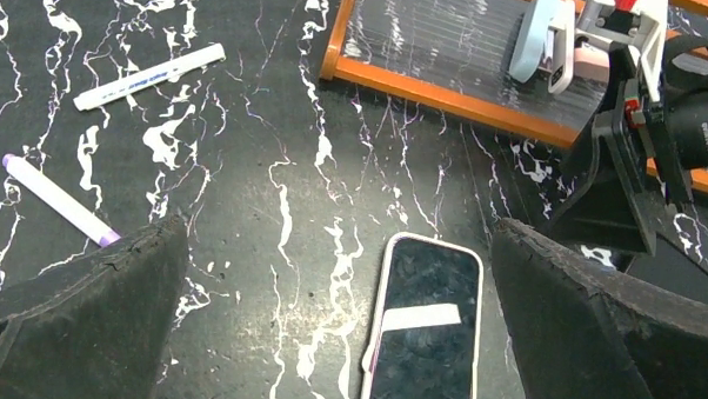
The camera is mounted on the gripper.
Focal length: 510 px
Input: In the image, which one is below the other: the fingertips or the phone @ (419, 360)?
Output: the phone @ (419, 360)
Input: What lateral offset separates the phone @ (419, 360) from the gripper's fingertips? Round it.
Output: 5 cm right
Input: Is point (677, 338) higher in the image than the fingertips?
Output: no
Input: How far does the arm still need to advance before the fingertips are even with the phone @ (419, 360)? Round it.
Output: roughly 4 cm
